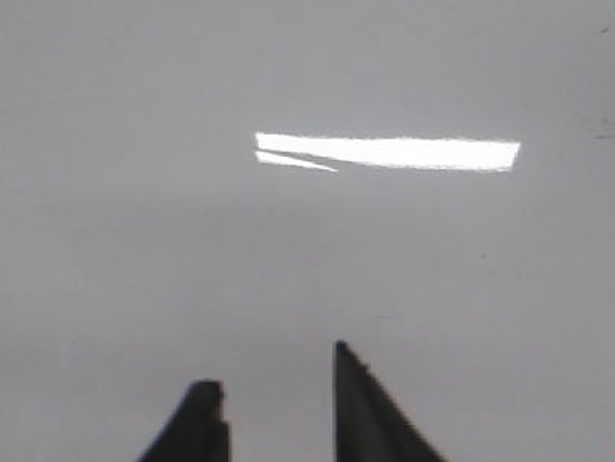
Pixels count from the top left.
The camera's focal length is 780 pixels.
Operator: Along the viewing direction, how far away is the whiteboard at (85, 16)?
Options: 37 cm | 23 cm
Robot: 37 cm
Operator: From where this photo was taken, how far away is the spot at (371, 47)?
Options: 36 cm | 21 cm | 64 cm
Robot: 36 cm
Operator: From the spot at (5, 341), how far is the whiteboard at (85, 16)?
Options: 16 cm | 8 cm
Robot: 16 cm
